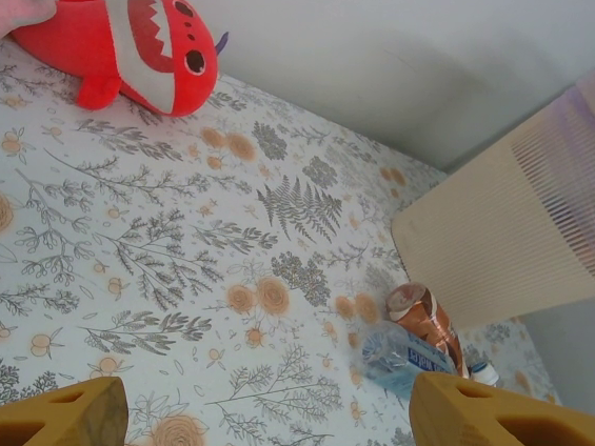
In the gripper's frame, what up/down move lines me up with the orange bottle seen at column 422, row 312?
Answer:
Down by 209 millimeters
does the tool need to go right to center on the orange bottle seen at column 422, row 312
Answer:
Yes
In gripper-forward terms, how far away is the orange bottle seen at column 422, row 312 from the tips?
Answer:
330 millimeters
